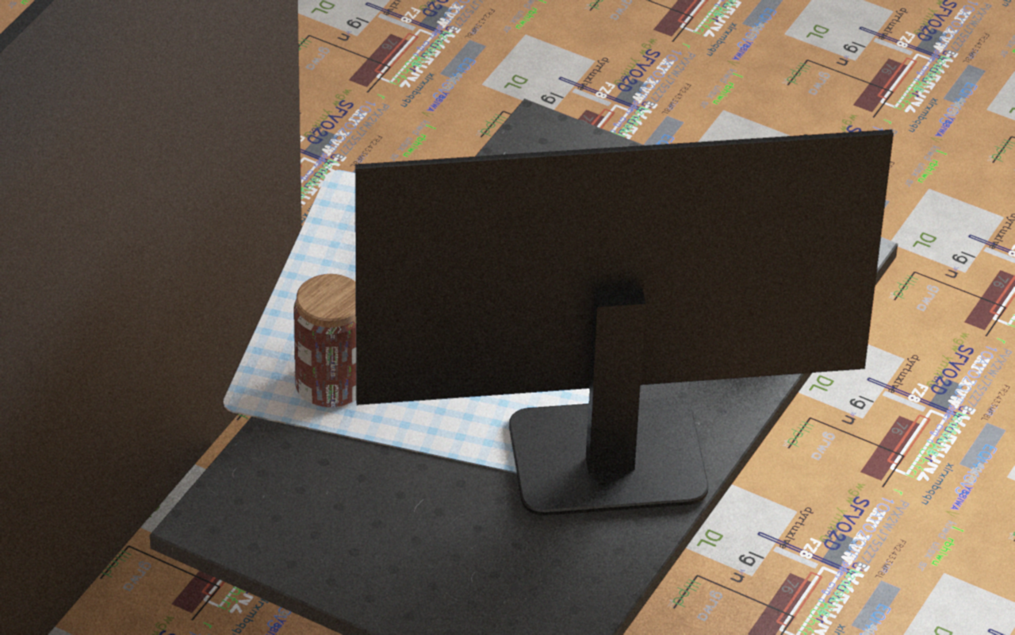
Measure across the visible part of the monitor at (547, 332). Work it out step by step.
Physical size ≈ 59.3 cm
Endpoints: (355, 345), (871, 312)
Apparent size = √((871 - 355)² + (345 - 312)²) = 517 px
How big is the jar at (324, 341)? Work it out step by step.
Physical size ≈ 16.2 cm
Endpoints: (324, 274), (325, 406)
Apparent size = √((325 - 324)² + (406 - 274)²) = 132 px
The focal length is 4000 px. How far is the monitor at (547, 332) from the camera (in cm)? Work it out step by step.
Depth = focal length × physical size / apparent size = 4000 × 59.3 / 517 = 458.8 cm
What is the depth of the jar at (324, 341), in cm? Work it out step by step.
Depth = focal length × physical size / apparent size = 4000 × 16.2 / 132 = 490.9 cm
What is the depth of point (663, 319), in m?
4.552
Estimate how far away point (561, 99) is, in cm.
610.9
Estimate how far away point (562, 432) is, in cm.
472.2
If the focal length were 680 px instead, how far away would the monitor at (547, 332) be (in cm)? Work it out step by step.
Depth = focal length × physical size / apparent size = 680 × 59.3 / 517 = 78.0 cm
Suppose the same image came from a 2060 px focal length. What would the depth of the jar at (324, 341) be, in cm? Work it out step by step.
Depth = focal length × physical size / apparent size = 2060 × 16.2 / 132 = 252.8 cm
